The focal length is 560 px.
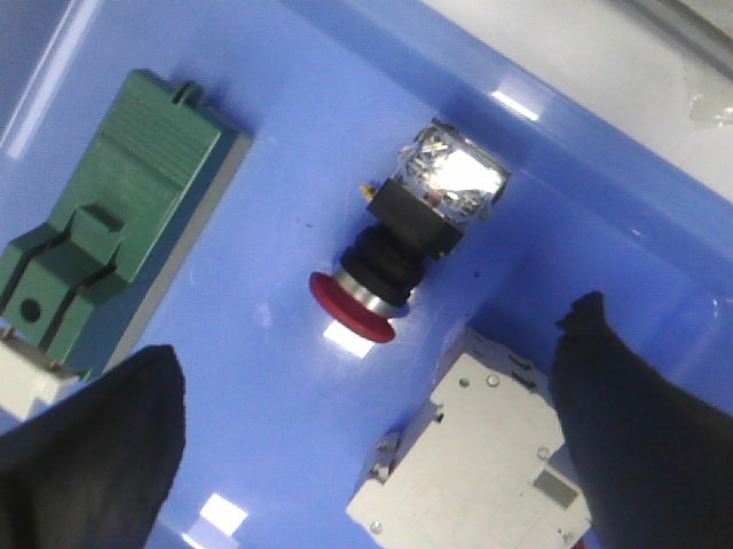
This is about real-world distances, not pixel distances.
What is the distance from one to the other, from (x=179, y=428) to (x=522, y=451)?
0.395 feet

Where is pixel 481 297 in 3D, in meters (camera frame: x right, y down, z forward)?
(0.044, 0.019, 0.217)

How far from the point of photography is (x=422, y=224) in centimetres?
18.9

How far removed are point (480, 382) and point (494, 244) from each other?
5.6cm

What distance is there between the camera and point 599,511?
0.093 m

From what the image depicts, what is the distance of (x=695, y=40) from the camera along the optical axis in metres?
0.184

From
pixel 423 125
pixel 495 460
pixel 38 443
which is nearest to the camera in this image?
pixel 38 443

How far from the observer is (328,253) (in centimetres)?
22.8

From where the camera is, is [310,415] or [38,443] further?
[310,415]

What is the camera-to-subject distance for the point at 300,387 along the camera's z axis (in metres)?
0.236

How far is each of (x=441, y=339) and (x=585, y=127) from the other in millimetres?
94

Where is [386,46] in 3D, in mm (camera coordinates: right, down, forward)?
(7, -71, 198)

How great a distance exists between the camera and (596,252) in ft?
0.682

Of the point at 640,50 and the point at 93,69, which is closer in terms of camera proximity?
the point at 640,50

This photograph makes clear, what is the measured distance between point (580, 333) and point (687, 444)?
34 millimetres

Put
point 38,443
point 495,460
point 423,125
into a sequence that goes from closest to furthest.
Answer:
point 38,443 → point 495,460 → point 423,125

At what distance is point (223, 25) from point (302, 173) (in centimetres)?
6.7

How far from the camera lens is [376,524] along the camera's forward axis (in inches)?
7.76

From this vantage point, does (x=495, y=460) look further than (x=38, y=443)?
Yes

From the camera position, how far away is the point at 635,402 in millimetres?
84

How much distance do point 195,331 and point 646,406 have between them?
0.651 feet

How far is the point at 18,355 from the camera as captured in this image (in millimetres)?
215

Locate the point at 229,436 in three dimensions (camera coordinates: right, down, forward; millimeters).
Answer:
(-60, 82, 246)
